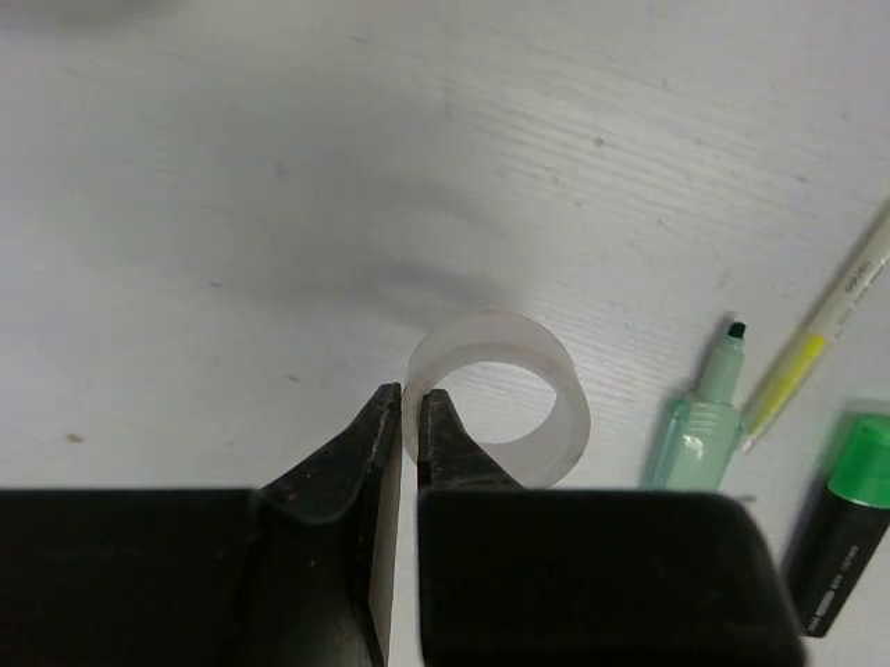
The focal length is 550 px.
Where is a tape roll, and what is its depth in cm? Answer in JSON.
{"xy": [543, 457], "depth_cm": 18.0}
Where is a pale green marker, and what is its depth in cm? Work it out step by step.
Position in the image: (697, 448)
Opposite edges: (680, 400), (740, 422)
Apparent span = sqrt((740 - 680)^2 + (422 - 400)^2) = 64 px
Physical span ≈ 2.4 cm
Depth = focal length * physical span / apparent span = 550 * 2.4 / 64 = 20.6 cm
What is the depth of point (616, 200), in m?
0.19
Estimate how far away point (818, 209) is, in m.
0.19
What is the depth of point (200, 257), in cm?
21.0
